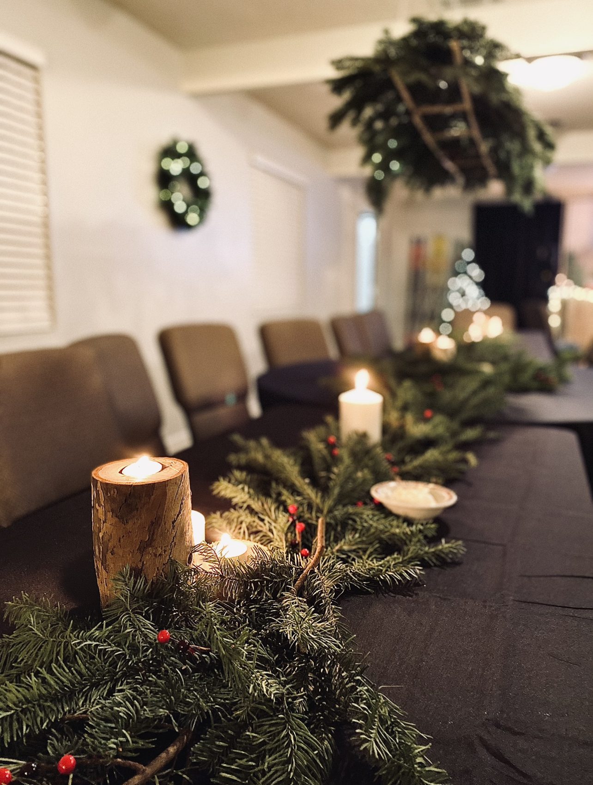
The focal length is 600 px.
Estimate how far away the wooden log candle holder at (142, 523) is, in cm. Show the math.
Edges: (105, 463), (105, 606)
True span: about 12.8 cm
Apparent span = 606 - 463 = 143 px
Distance from the camera = focal length * true span / apparent span = 600 * 12.8 / 143 = 53.7 cm
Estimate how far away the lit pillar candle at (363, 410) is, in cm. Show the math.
Edges: (362, 368), (360, 432)
True span: about 11.2 cm
Apparent span = sqrt((362 - 360)^2 + (432 - 368)^2) = 64 px
Distance from the camera = focal length * true span / apparent span = 600 * 11.2 / 64 = 105.0 cm
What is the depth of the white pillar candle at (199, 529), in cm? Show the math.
Edges: (195, 510), (198, 544)
True span: about 3.8 cm
Apparent span = sqrt((198 - 195)^2 + (544 - 510)^2) = 34 px
Distance from the camera = focal length * true span / apparent span = 600 * 3.8 / 34 = 67.1 cm
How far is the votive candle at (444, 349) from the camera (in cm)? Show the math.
Edges: (443, 334), (443, 361)
True span: about 8.6 cm
Apparent span = 361 - 334 = 27 px
Distance from the camera = focal length * true span / apparent span = 600 * 8.6 / 27 = 191.1 cm
